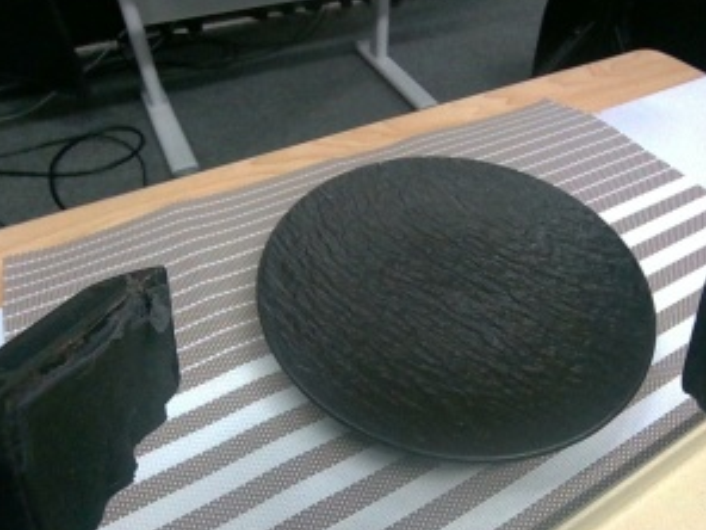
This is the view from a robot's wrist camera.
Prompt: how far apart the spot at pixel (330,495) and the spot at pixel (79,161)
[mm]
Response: 1498

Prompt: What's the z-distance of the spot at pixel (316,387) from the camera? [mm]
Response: 232

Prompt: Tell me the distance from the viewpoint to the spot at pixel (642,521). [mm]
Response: 206

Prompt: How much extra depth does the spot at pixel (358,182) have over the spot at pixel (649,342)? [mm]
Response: 89

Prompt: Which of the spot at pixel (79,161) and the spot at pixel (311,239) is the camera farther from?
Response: spot at pixel (79,161)

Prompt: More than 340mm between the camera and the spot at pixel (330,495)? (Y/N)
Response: N

